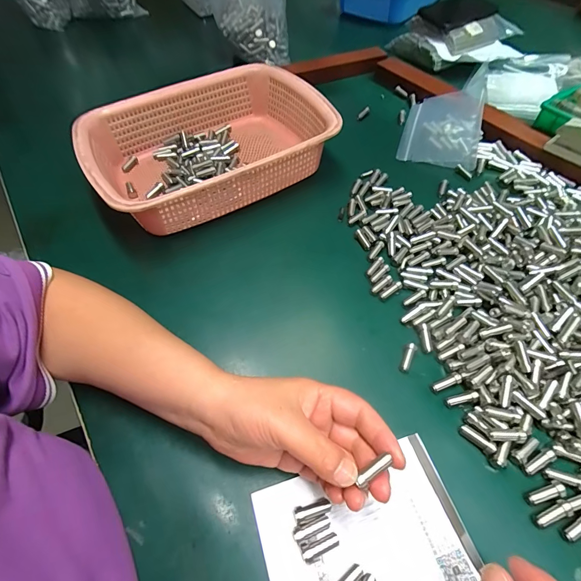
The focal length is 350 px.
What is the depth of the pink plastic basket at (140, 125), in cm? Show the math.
Edge pixels: (90, 185), (333, 105)
True span ≈ 34.4 cm
Span in the image = √((333 − 90)² + (185 − 105)²) = 256 px
Distance = focal length × true span ÷ span in the image = 350 × 34.4 ÷ 256 = 47.0 cm
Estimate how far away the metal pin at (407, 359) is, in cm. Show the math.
Edge pixels: (413, 342), (401, 372)
True span ≈ 2.9 cm
Span in the image = √((413 − 401)² + (372 − 342)²) = 32 px
Distance = focal length × true span ÷ span in the image = 350 × 2.9 ÷ 32 = 31.7 cm
